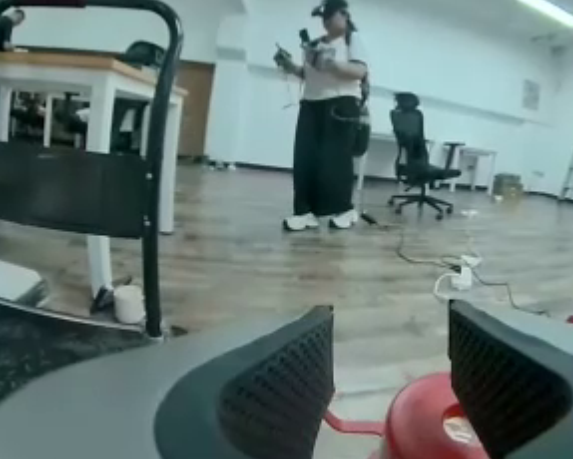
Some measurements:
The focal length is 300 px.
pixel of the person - (324, 114)
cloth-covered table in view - NO
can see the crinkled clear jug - NO
